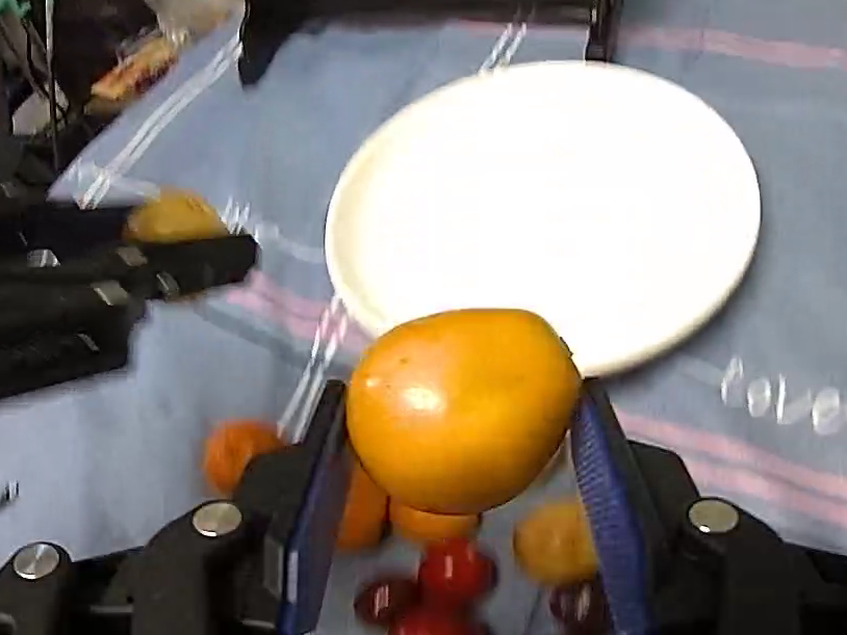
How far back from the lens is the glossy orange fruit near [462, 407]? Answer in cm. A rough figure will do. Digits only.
10

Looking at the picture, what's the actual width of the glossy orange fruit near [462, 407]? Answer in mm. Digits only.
41

